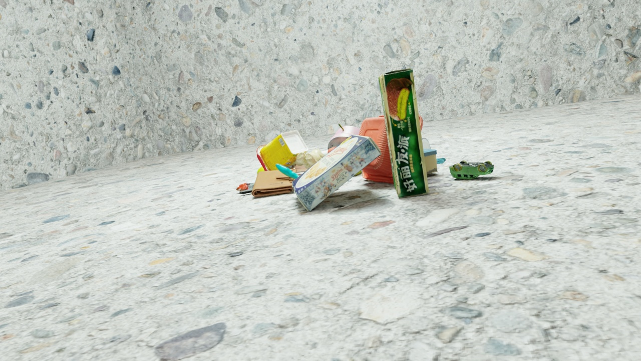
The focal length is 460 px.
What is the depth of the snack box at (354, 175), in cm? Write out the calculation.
Edges: (332, 148), (361, 174)
Real size ≈ 10.6 cm
Size in pixels = √((361 - 332)² + (174 - 148)²) = 39 px
Distance from the camera = focal length × real size / size in pixels = 460 × 10.6 / 39 = 125.0 cm
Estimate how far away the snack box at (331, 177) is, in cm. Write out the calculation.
Edges: (298, 199), (371, 139)
Real size ≈ 19.8 cm
Size in pixels = √((371 - 298)² + (199 - 139)²) = 94 px
Distance from the camera = focal length × real size / size in pixels = 460 × 19.8 / 94 = 96.9 cm
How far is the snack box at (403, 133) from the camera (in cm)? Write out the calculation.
Edges: (395, 70), (413, 196)
Real size ≈ 25.0 cm
Size in pixels = √((413 - 395)² + (196 - 70)²) = 127 px
Distance from the camera = focal length × real size / size in pixels = 460 × 25.0 / 127 = 90.6 cm
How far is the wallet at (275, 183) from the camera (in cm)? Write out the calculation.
Edges: (253, 184), (293, 179)
Real size ≈ 10.2 cm
Size in pixels = √((293 - 253)² + (184 - 179)²) = 40 px
Distance from the camera = focal length × real size / size in pixels = 460 × 10.2 / 40 = 117.3 cm
